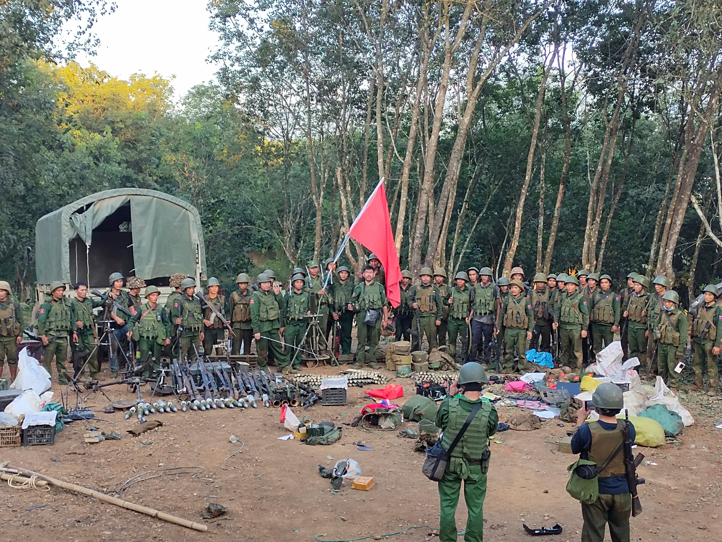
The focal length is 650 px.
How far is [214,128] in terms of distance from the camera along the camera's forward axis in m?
28.8

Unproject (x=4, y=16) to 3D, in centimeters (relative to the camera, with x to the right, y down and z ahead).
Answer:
(-859, -613, 1562)

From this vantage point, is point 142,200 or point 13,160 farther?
point 13,160

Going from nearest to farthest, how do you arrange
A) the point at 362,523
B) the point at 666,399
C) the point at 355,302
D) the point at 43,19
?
the point at 362,523 → the point at 666,399 → the point at 355,302 → the point at 43,19

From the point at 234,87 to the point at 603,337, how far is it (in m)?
18.2

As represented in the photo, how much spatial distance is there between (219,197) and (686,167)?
18647 mm

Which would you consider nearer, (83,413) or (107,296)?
(83,413)

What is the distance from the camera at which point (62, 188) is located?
24.1 meters

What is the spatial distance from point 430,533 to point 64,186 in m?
22.4

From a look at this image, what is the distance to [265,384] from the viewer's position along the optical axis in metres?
10.8

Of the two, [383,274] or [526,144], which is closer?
[383,274]

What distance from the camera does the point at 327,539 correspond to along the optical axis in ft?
18.8

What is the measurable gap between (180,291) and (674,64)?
13.4 meters

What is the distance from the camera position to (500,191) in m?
26.4

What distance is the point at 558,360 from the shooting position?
1364 cm

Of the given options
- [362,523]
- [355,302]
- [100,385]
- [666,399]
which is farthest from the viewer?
[355,302]

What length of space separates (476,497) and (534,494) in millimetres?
1957

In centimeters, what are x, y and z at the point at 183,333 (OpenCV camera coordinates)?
(-328, 114, 1198)

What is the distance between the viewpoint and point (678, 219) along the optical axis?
14789 millimetres

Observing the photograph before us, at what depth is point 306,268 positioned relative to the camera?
15.2 m

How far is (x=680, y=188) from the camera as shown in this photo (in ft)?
56.1

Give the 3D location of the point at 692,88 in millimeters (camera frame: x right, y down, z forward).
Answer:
(7745, -4254, 15164)

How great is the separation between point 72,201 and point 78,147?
143 inches
